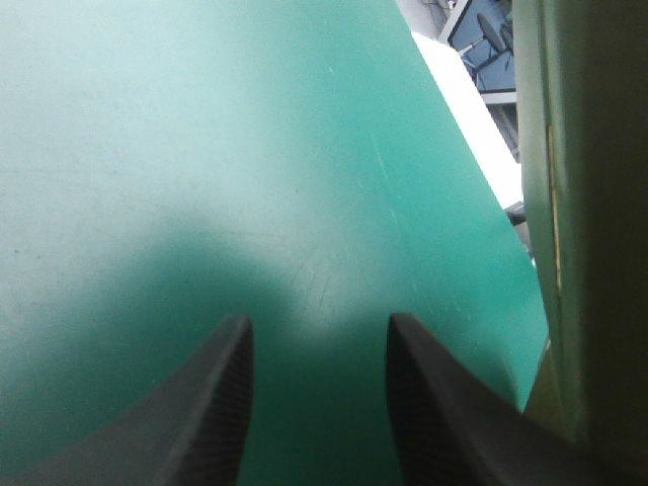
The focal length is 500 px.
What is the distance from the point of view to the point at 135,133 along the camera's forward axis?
13.38 inches

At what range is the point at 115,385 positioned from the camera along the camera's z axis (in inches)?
10.11

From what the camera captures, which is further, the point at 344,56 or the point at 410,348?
the point at 344,56

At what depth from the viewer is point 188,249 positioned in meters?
0.326

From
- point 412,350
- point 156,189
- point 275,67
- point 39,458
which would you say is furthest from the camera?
point 275,67

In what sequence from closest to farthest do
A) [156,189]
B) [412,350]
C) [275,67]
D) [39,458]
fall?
1. [412,350]
2. [39,458]
3. [156,189]
4. [275,67]

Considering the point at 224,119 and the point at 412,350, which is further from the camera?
the point at 224,119

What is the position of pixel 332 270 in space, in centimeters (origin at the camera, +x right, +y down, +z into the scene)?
(1.1, 4.4, 42.0)

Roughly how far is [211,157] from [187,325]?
0.135 metres

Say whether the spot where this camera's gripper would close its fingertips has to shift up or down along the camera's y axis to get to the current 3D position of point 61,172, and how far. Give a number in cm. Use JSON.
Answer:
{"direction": "up", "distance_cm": 5.8}

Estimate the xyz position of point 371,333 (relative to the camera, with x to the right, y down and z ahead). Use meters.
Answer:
(0.043, 0.097, 0.418)

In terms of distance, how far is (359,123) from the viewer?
577mm

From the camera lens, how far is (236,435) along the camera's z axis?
3.95 inches

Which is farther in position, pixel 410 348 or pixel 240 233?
pixel 240 233

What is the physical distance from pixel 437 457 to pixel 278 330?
0.914 ft

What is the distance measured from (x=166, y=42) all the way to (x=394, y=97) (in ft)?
1.188

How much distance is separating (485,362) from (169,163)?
38.4cm

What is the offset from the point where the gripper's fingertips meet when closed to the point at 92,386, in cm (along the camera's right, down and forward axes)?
(-11.3, 5.1, 12.9)

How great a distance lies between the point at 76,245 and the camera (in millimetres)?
276

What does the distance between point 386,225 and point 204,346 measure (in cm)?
42.9

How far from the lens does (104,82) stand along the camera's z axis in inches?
13.42

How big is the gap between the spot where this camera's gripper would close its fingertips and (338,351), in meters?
0.272

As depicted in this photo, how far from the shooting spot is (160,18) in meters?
0.412

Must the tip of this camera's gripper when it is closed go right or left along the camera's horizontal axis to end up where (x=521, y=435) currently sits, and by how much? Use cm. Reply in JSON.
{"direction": "right", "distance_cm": 2.6}

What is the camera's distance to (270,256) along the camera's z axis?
37.7cm

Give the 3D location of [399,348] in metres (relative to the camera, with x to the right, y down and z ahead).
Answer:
(0.016, 0.027, 0.103)

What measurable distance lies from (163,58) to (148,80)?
33mm
